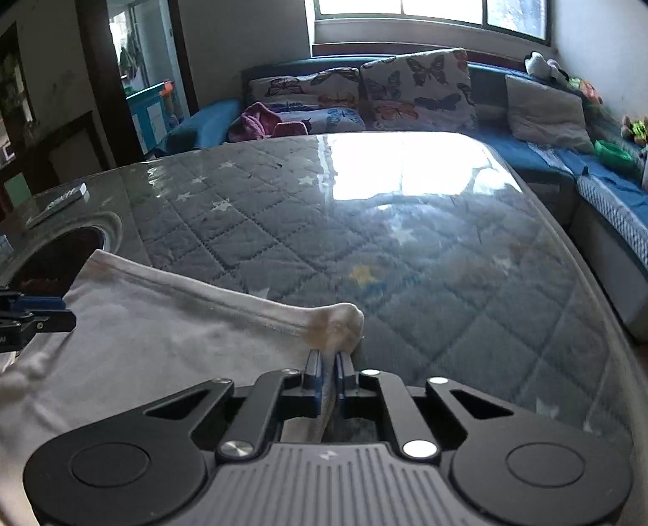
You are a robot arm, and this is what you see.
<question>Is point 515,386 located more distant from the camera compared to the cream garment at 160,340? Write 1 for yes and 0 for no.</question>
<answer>0</answer>
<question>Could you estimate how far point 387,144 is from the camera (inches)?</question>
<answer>Estimated at 17.0 in.</answer>
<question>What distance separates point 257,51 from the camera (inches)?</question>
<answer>The depth is 61.0 in.</answer>
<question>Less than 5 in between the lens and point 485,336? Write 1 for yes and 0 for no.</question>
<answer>0</answer>
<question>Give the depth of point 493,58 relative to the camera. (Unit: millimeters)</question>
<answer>1658 mm.</answer>
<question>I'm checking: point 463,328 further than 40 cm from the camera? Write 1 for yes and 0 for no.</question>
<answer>0</answer>
